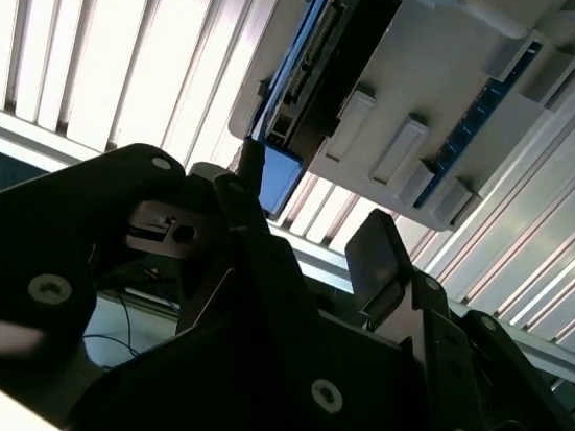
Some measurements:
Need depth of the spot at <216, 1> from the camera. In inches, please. 11 in
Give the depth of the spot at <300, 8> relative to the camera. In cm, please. 28 cm
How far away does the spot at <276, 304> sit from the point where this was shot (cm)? 8 cm
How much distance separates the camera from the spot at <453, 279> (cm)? 39 cm
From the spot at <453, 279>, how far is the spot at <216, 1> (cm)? 31 cm
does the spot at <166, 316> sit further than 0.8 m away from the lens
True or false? true
